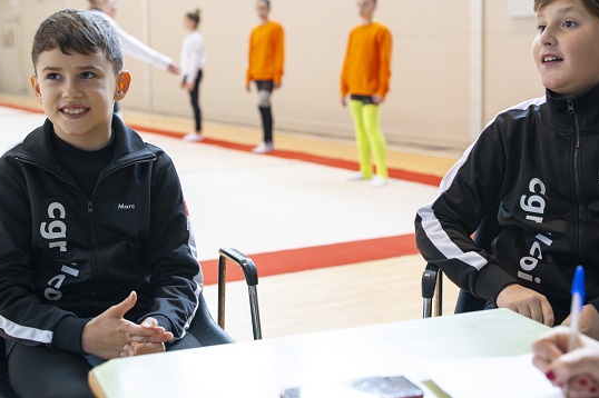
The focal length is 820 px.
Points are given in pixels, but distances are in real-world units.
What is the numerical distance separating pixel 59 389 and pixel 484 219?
106cm

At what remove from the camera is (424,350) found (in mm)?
1209

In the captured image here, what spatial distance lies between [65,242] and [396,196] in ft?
13.9

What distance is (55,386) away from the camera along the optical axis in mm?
1571

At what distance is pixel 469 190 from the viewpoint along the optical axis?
1970mm

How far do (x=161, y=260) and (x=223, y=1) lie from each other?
34.0 ft

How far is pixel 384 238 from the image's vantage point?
4679 millimetres

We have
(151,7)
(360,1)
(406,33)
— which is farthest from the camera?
(151,7)

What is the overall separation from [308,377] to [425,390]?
16 centimetres

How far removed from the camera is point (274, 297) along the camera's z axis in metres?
3.62

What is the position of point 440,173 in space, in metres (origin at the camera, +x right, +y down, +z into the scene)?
(1.17, -0.21, 6.82)

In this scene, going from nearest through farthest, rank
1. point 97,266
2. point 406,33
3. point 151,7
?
point 97,266
point 406,33
point 151,7

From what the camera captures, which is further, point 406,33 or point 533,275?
point 406,33

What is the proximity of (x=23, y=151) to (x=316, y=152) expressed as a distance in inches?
265

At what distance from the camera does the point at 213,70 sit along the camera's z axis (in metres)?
12.4

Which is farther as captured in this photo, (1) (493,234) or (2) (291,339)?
(1) (493,234)

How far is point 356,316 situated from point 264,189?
3152 mm

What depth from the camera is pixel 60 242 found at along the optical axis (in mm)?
1844

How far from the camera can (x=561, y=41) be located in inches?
73.9

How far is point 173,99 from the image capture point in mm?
13722

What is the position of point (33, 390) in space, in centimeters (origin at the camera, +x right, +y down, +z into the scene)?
(-50, 36, 160)

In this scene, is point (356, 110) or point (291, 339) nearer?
point (291, 339)

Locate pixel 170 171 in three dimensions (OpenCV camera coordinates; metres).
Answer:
(-0.31, -0.07, 1.99)
